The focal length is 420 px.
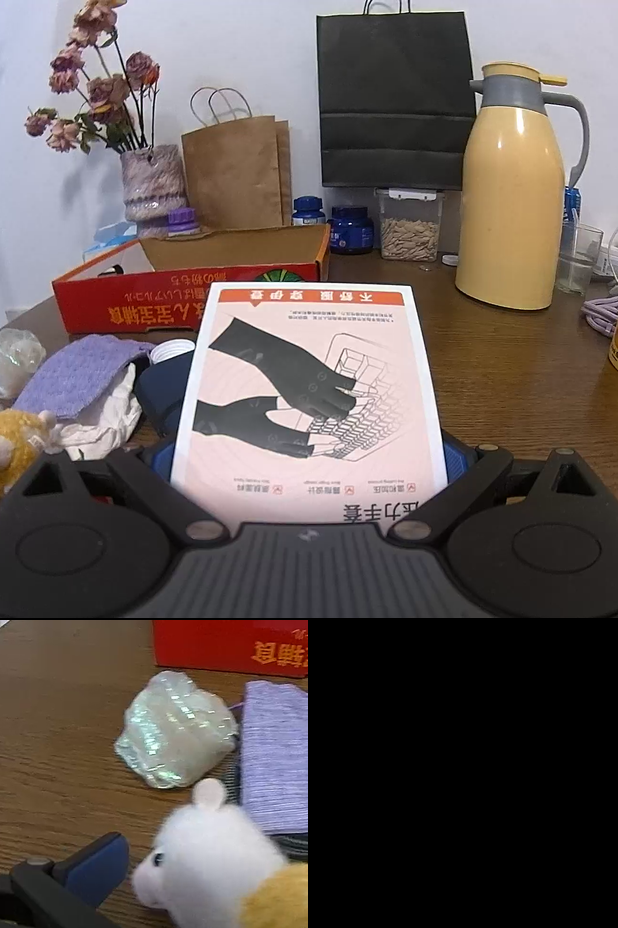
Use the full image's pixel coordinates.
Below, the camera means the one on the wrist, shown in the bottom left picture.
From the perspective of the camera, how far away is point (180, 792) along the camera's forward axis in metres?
0.26

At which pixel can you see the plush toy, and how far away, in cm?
(267,892), 14.5 cm

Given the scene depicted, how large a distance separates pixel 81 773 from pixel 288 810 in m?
0.14

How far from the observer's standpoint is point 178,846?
0.18m

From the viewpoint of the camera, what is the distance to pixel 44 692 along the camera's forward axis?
348mm

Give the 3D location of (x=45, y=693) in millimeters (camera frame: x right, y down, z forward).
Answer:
(-94, -65, 347)

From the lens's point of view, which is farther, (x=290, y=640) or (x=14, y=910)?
(x=290, y=640)

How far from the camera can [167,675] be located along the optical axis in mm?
230

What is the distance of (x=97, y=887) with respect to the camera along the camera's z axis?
122mm

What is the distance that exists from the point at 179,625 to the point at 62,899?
0.29 meters

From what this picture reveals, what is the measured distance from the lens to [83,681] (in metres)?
0.36

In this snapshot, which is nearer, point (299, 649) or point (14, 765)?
point (14, 765)

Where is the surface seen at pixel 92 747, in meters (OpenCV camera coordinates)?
(-0.043, -0.018, 0.292)

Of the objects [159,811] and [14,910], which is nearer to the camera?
[14,910]

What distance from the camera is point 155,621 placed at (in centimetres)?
33.2

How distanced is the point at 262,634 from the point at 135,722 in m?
0.15

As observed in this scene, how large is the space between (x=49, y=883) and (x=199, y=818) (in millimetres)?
102

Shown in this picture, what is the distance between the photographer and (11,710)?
333 mm
